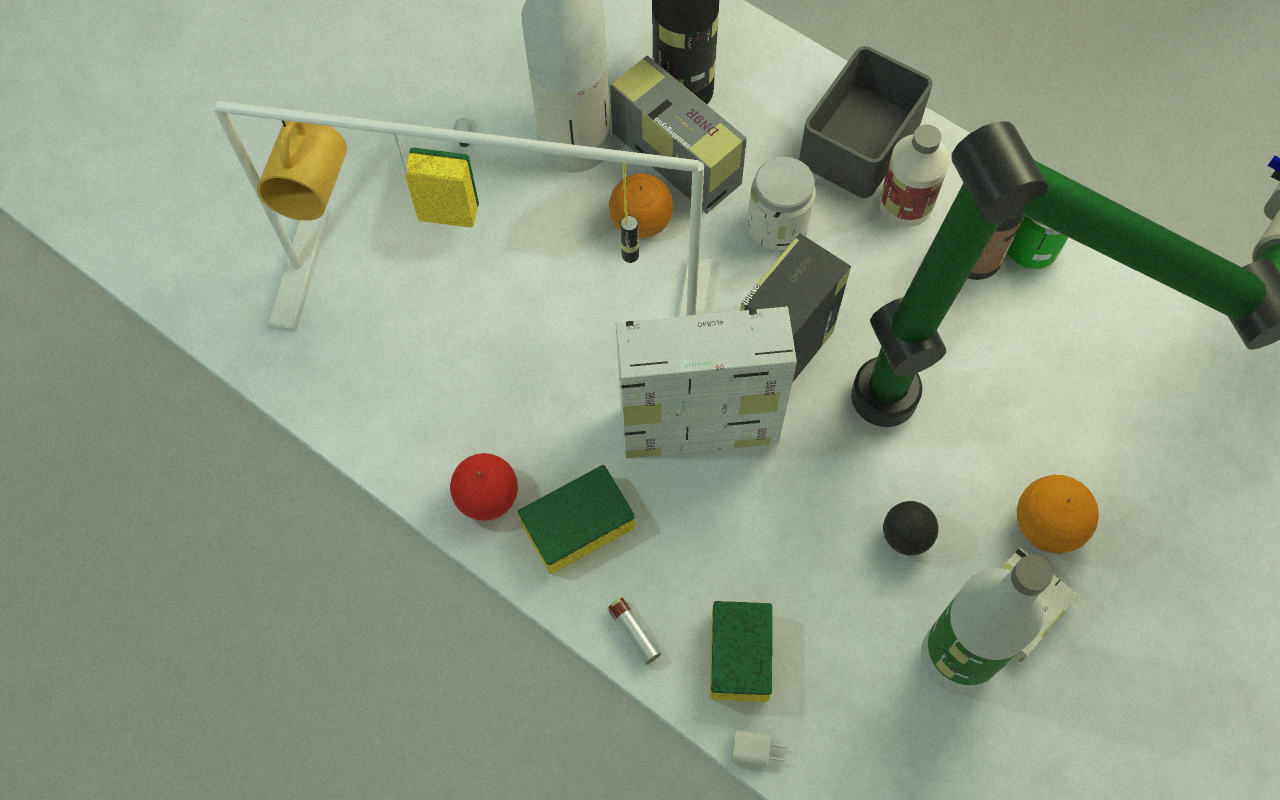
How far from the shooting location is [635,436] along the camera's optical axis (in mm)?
1396

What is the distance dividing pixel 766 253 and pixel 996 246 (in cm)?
26.1

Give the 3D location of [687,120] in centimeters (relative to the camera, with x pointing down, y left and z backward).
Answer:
(-31.9, -5.4, -151.5)

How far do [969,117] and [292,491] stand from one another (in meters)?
1.508

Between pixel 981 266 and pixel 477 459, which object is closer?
pixel 477 459

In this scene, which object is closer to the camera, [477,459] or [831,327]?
[477,459]

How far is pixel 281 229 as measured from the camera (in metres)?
1.461

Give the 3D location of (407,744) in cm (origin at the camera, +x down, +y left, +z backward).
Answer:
(56.7, 38.3, -218.7)

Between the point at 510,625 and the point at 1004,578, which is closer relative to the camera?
the point at 1004,578

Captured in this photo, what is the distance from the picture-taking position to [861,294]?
1530 mm

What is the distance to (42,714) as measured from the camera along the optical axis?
2214mm

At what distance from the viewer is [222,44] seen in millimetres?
1686

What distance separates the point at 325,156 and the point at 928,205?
67.9 centimetres

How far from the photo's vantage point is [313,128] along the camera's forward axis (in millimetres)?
1324

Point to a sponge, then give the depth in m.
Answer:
(442, 187), 1.330 m

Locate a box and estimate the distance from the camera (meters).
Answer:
(677, 130), 1.509 meters

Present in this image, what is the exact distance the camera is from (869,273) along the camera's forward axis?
1541 millimetres

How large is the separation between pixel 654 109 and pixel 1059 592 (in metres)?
0.691

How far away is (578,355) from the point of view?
4.932 feet
